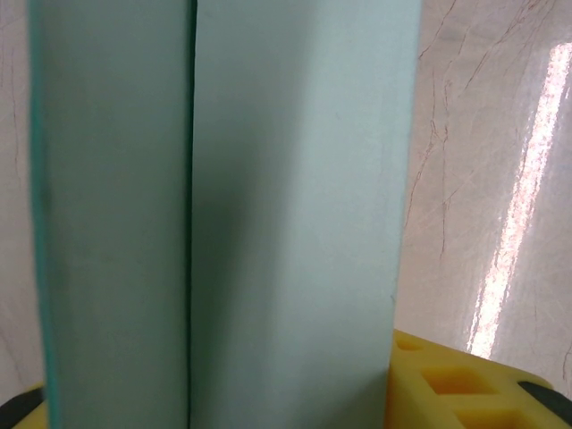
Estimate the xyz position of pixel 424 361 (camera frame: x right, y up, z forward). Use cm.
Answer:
(2.9, -3.0, 7.2)

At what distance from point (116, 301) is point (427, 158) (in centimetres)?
14.4

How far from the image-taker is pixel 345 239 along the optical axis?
62mm

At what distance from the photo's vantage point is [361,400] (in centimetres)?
6.5

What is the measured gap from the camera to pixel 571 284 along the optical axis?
15.3 centimetres

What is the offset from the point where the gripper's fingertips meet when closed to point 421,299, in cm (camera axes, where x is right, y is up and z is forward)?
(6.5, -0.4, 7.1)

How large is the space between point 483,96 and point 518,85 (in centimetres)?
1.4

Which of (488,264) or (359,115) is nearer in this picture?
(359,115)

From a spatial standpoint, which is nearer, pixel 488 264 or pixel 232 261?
pixel 232 261

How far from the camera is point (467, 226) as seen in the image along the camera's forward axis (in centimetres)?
15.7

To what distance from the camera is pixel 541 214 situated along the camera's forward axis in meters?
0.15

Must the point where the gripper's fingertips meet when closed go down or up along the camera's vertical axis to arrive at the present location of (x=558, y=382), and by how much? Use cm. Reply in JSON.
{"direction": "down", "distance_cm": 4.1}

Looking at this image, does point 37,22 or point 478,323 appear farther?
point 478,323

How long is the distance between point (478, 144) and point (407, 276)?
0.220 ft

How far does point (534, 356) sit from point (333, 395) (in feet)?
0.48

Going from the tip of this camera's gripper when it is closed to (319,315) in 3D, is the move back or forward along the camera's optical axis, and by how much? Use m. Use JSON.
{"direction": "back", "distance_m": 0.030}

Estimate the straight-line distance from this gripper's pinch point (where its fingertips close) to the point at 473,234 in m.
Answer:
0.11

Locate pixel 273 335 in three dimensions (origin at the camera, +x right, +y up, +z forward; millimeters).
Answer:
(-1, -21, 62)

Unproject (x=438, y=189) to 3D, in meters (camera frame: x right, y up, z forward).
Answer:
(0.071, 0.012, 0.158)

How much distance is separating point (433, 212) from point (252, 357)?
0.12 metres

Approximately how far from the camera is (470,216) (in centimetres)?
15.7

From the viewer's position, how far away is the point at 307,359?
63mm

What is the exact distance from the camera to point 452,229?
0.16m

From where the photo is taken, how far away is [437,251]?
0.16 meters

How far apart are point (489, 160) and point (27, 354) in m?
0.27
